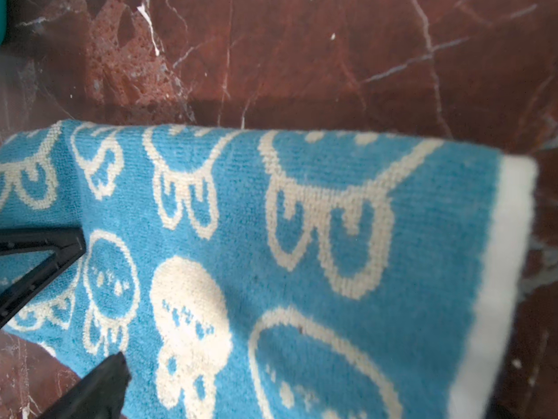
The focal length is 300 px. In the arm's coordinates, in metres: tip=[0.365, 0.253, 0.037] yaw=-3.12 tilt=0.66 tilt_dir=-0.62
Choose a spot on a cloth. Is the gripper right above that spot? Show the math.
Cloth: at (317, 228)
Spot straight below the gripper: (278, 357)
Offset right in the image ≈ 0.015 m
Offset up in the image ≈ 0.043 m
Image right, in the arm's axes = (cos(yaw), sin(yaw)) = (cos(-3.12), sin(-3.12)) = (-1.000, -0.022)
Image up, in the arm's axes = (-sin(yaw), cos(yaw)) = (0.022, -1.000)
Move = offset right × image right + offset up × image up = 0.015 × (-1.000, -0.022) + 0.043 × (0.022, -1.000) = (-0.014, -0.043) m
Target = tip + move = (0.365, 0.253) + (-0.014, -0.043) = (0.351, 0.210) m
Distance to move = √((-0.014)² + (-0.043)²) = 0.045 m
Lined up (within 0.02 m)? 0.045 ≥ 0.02, so no
